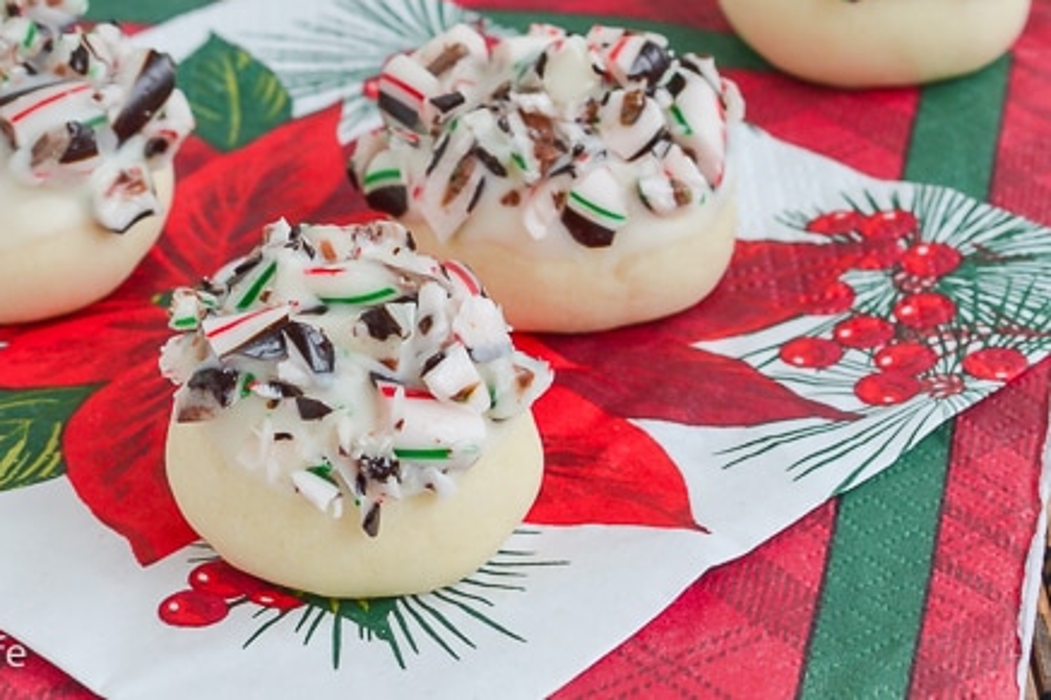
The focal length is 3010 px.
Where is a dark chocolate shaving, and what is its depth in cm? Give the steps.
Position in the image: (145, 95)
Endpoints: (121, 140), (169, 56)
Span in pixels = √((169 - 121)² + (140 - 56)²) = 97 px
Physical span ≈ 1.1 cm
Depth = focal length × physical span / span in pixels = 3010 × 1.1 / 97 = 34.1 cm
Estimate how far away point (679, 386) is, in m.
0.332
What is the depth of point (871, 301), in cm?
34.2
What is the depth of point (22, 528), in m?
0.312
